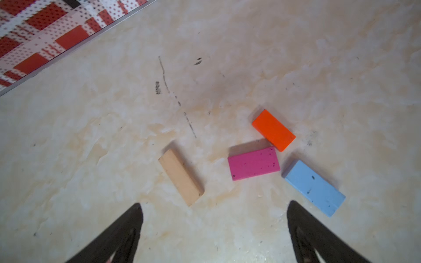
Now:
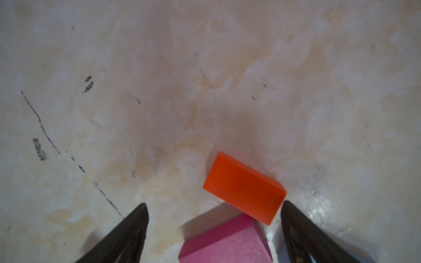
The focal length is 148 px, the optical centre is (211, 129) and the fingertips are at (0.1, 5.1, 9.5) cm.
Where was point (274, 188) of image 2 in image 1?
[290, 132]
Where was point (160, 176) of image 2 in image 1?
[224, 117]
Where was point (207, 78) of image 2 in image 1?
[264, 73]
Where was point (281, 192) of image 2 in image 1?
[293, 135]
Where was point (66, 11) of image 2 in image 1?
[198, 24]
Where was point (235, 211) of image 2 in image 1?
[263, 144]
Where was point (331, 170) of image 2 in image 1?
[320, 134]
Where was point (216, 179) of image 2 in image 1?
[260, 121]
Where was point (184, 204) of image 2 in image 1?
[234, 135]
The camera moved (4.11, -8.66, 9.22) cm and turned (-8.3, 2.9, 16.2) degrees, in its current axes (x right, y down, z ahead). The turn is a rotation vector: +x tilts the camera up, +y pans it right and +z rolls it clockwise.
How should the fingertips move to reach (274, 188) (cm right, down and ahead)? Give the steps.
In image 1: (290, 132)
Lens distortion: small
Corrected for the turn = (290, 132) rotated by (8.3, -2.9, -16.2) degrees = (277, 90)
Shift in y = 90 - 188 = -98 px
Pixels from centre = 90 - 129 = -39 px
Depth = (focal length * move down - pixels from centre * move ahead) / shift = (148 * (-8.66) - (-39) * 9.22) / (-98) = (-1281.68 - (-359.58)) / (-98) = -922.1 / (-98) = 9.4 cm
Right of the camera ~ 4.0 cm
Down from the camera ~ 3.5 cm
Offset = (right, down, depth) - fingertips = (4.0, 3.5, 9.4) - (0.1, 5.1, 9.5) = (3.9, -1.6, -0.1) cm
Is that point where the fingertips would close? maybe
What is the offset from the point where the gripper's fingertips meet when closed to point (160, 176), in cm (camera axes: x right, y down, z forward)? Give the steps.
In image 1: (224, 117)
Lens distortion: small
Corrected for the turn = (224, 117) rotated by (8.3, -2.9, -16.2) degrees = (210, 93)
Shift in y = 93 - 176 = -83 px
Pixels from centre = 93 - 129 = -36 px
Depth = (focal length * move down - pixels from centre * move ahead) / shift = (148 * (-8.66) - (-36) * 9.22) / (-83) = (-1281.68 - (-331.92)) / (-83) = -949.76 / (-83) = 11.4 cm
Right of the camera ~ -3.9 cm
Down from the camera ~ 3.4 cm
Offset = (right, down, depth) - fingertips = (-3.9, 3.4, 11.4) - (0.1, 5.1, 9.5) = (-4.0, -1.7, 1.9) cm
Is that point where the fingertips would close? no
